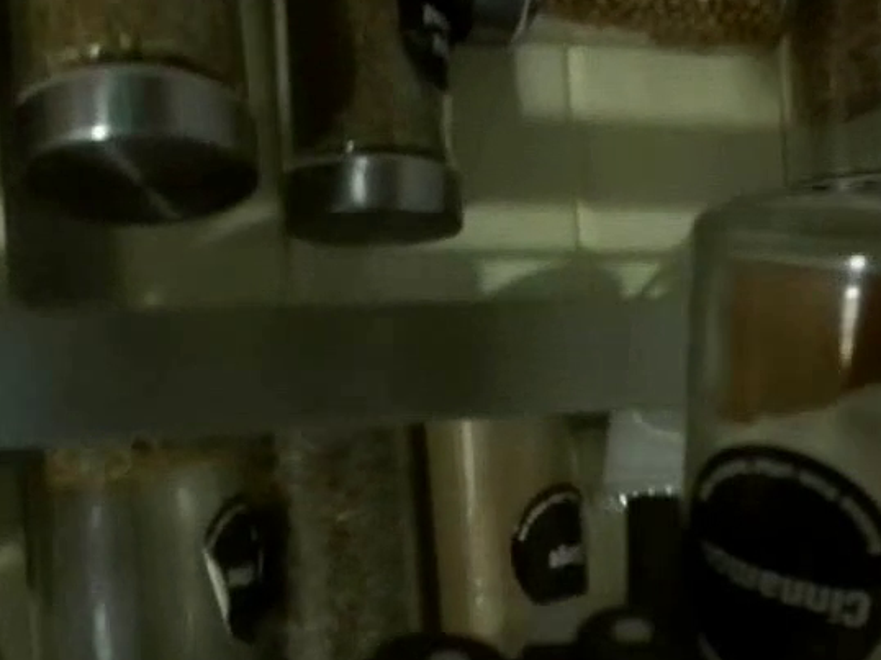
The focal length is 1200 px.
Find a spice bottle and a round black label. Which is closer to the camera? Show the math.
Spice bottle: at (133, 122), depth ~ 22.4 cm
Round black label: at (795, 556), depth ~ 14.3 cm
Depths: 14.3 < 22.4
Answer: round black label
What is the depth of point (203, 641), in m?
0.258
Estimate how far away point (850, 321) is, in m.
0.136
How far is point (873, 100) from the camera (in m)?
0.347
